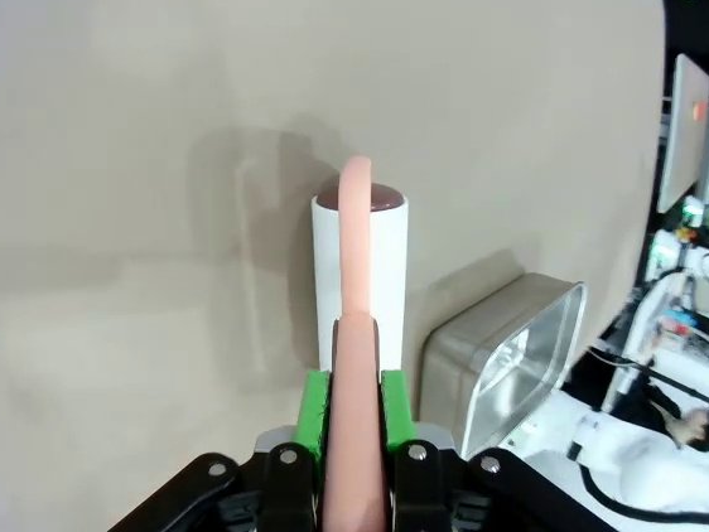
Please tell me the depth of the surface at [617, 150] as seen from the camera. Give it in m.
0.515
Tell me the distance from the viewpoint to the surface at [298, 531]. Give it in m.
0.081
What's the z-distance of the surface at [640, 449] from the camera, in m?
0.680
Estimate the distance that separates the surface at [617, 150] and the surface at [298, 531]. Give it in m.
0.596
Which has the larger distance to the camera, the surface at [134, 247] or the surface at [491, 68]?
surface at [491, 68]
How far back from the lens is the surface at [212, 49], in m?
0.163
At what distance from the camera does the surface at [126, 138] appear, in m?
0.152
